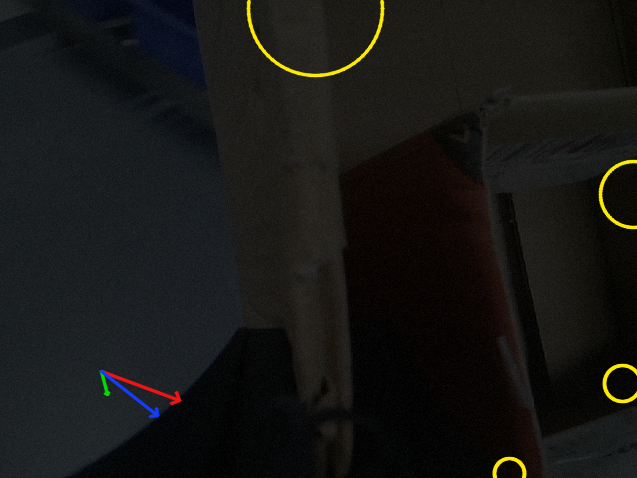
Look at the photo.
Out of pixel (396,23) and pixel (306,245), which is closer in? Pixel (306,245)
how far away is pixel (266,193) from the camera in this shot 0.10 m
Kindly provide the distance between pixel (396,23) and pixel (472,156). 0.19 m
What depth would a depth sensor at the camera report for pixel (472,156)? 0.13 m
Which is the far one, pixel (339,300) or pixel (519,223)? Pixel (519,223)
